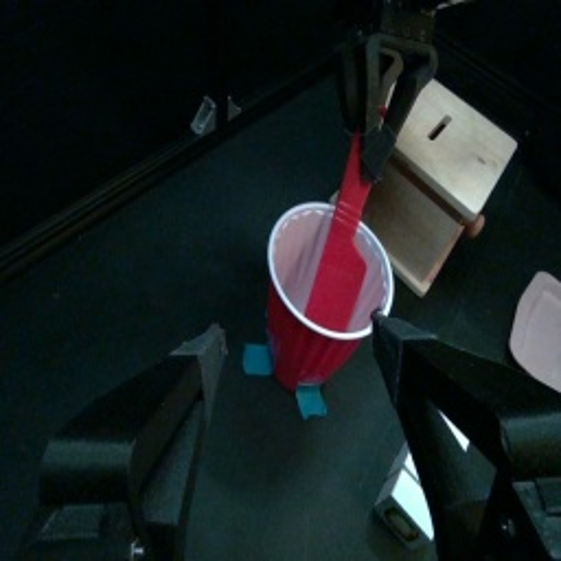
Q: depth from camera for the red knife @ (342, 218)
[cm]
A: It's 28.2 cm away.
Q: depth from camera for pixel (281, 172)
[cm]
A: Roughly 45.3 cm.
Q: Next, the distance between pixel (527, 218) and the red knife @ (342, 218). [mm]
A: Around 387 mm, point to point.
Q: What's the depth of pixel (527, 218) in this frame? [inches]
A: Maybe 19.9 in.
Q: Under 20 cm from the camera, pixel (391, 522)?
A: No
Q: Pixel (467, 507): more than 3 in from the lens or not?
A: Yes
